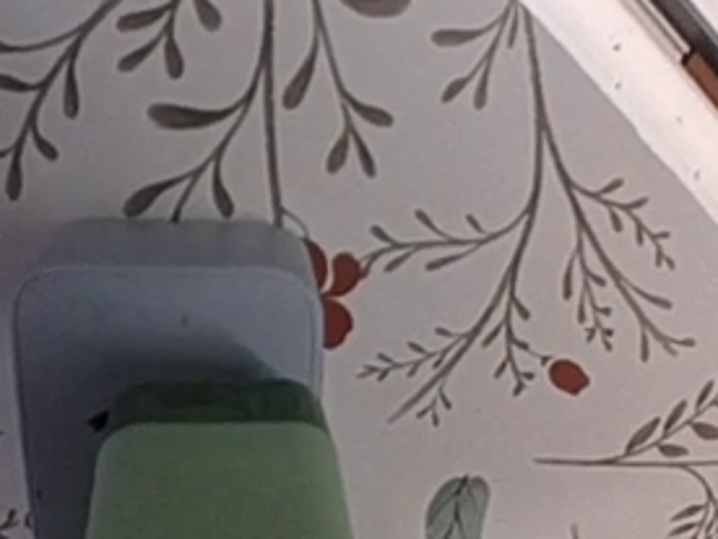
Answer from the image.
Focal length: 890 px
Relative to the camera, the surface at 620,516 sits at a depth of seventeen centimetres.
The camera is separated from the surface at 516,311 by fifteen centimetres.
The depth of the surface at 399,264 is fifteen centimetres.
